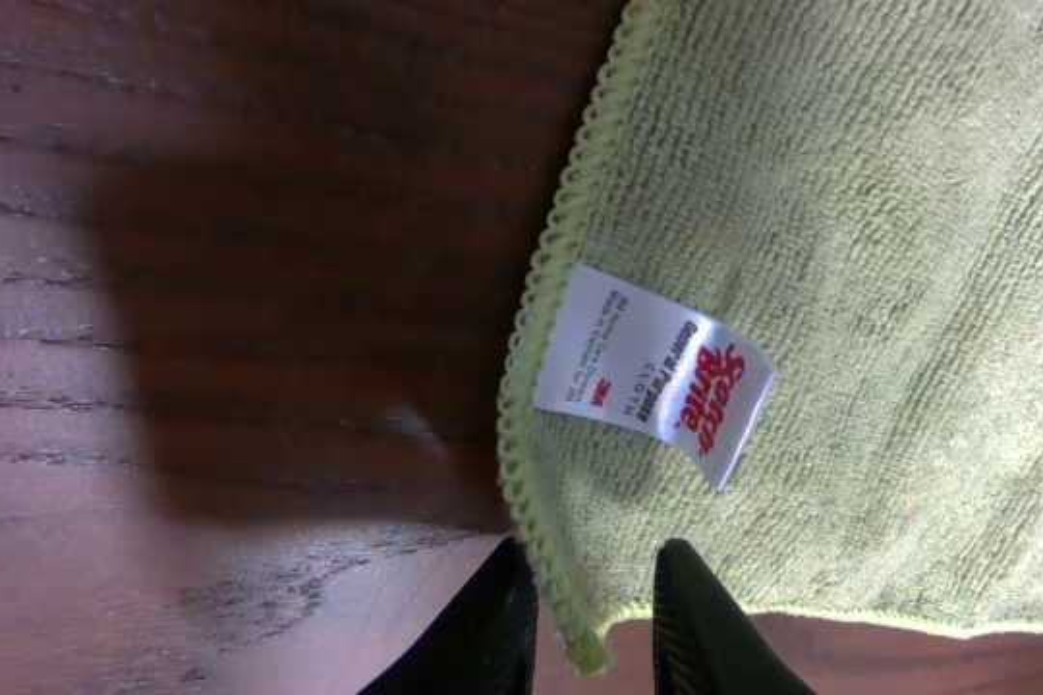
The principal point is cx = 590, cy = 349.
<question>Determine the 3D coordinates of the white tag in the camera frame, defined as x right, y down, z forward, and express them in cm.</question>
<answer>0.9, 0.3, 9.9</answer>
